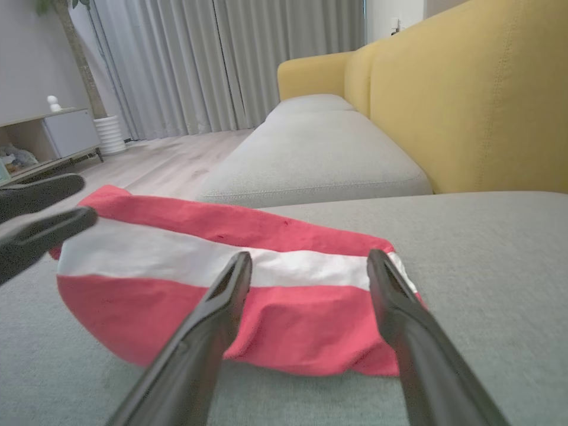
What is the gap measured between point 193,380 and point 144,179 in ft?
7.756

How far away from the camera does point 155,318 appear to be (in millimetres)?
174

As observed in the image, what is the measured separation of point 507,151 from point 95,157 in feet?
11.761

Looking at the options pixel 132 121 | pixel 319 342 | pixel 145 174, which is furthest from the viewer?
pixel 132 121

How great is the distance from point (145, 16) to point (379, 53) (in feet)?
10.379

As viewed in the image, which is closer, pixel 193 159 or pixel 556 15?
pixel 556 15

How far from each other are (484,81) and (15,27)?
353.2cm

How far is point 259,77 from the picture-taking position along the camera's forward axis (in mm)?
3533

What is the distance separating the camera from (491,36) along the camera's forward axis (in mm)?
485

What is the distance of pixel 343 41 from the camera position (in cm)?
331.8

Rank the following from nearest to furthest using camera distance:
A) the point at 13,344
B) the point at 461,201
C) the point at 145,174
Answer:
the point at 13,344 < the point at 461,201 < the point at 145,174

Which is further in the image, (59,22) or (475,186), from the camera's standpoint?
(59,22)

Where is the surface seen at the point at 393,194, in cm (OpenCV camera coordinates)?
(23.8, -4.0, 62.2)

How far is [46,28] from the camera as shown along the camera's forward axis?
2.851 m

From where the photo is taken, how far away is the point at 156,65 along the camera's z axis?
3.569 meters

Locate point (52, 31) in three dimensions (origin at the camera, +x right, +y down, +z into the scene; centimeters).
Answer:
(-217.8, -171.7, 291.6)

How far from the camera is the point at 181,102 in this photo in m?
3.708

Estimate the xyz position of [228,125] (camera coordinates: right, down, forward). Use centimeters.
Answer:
(-68.0, -108.3, 376.8)

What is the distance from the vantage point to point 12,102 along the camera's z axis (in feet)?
8.089

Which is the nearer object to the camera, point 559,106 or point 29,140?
point 559,106

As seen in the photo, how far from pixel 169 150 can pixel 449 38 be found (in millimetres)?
2846

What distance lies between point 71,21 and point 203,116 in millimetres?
1458

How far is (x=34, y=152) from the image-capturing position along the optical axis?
2444mm
